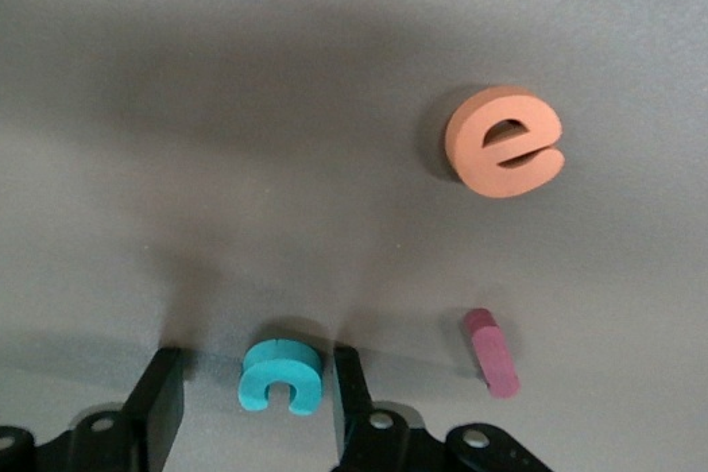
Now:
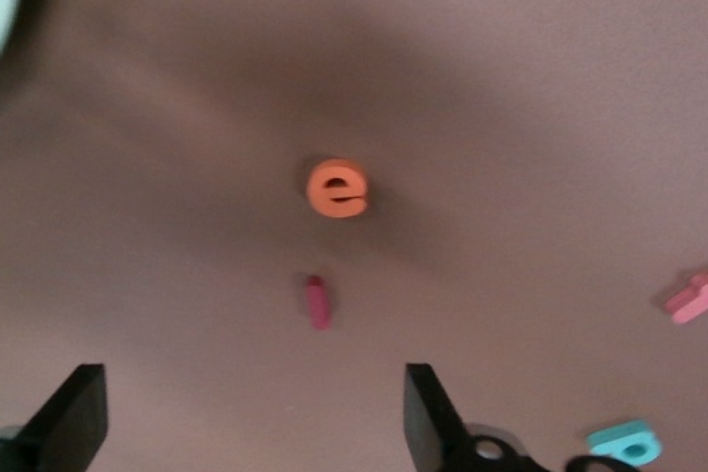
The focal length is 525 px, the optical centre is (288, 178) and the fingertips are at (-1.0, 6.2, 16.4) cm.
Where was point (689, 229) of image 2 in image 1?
out of view
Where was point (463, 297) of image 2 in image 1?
out of view
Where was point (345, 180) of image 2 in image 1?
[522, 119]
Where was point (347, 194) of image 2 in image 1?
[527, 148]
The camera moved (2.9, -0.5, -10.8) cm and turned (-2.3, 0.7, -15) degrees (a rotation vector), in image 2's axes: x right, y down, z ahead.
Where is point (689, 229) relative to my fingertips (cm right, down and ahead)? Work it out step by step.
Same point in image 1: out of view, so can't triangulate
Estimated depth ≈ 22.6 cm
Right of the camera ≈ 17.5 cm
Down from the camera ≈ 2.2 cm
From the fingertips = (right, down, depth) - fingertips = (17.5, 2.2, 22.6) - (-1.0, 6.2, 16.4) = (18.5, -4.0, 6.2) cm
Between the fingers? no
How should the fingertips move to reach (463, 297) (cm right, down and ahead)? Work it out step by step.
Same point in image 1: out of view, so can't triangulate
Estimated depth ≈ 25.3 cm
Right of the camera = (x - centre x) × depth / focal length = (463 - 288) × 25.3 / 525 = 8.4 cm
Down from the camera = (y - centre y) × depth / focal length = (297 - 178) × 25.3 / 525 = 5.7 cm
From the fingertips = (right, down, depth) - fingertips = (8.4, 5.7, 25.3) - (-1.0, 6.2, 16.4) = (9.4, -0.5, 8.9) cm
Between the fingers? no
